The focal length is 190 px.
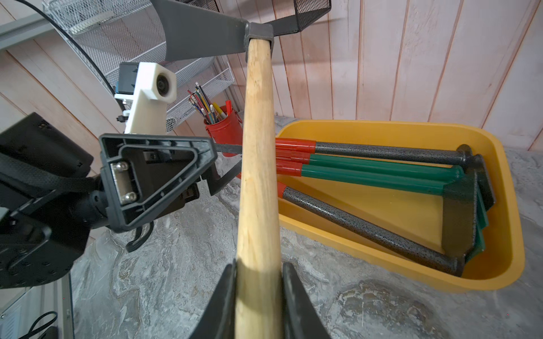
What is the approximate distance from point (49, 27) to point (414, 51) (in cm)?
76.1

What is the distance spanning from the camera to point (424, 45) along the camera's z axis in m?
0.350

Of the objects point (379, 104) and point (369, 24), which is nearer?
point (369, 24)

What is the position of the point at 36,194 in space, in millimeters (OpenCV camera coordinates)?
(-180, 20, 152)

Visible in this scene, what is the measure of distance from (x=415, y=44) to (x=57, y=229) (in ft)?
1.881

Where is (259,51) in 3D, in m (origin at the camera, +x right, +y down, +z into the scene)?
(-0.001, -0.106, 0.186)

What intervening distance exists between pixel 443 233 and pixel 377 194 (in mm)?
101

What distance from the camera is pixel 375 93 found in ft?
1.497

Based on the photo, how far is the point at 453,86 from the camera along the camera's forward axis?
0.354m

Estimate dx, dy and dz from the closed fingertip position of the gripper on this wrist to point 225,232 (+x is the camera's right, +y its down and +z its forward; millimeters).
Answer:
(-76, 82, 316)

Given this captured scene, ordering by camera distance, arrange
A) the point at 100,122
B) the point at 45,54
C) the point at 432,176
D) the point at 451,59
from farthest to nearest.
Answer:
the point at 100,122 > the point at 45,54 > the point at 451,59 > the point at 432,176

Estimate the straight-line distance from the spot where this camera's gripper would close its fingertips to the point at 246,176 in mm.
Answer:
48

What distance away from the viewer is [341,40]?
440 millimetres

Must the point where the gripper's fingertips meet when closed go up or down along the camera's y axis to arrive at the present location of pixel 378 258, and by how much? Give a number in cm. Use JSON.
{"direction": "down", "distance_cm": 5.0}

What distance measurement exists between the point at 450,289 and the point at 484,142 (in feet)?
0.684

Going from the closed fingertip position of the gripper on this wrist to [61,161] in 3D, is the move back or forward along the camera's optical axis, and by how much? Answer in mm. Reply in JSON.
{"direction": "forward", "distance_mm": 65}

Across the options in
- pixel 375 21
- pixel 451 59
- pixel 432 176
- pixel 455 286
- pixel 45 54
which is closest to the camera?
pixel 455 286

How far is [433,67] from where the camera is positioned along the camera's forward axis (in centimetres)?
35.8

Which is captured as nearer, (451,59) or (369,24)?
(451,59)

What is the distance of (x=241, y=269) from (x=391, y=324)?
0.269m

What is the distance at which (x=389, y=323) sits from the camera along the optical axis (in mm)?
234

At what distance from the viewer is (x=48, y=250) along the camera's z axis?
161 mm

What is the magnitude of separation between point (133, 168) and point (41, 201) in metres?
0.087

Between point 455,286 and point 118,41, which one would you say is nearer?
point 455,286

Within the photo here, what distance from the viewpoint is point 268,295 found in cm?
7.1

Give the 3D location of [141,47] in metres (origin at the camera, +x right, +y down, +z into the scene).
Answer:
(-0.313, -0.294, 0.499)

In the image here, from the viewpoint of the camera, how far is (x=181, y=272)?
38.2 cm
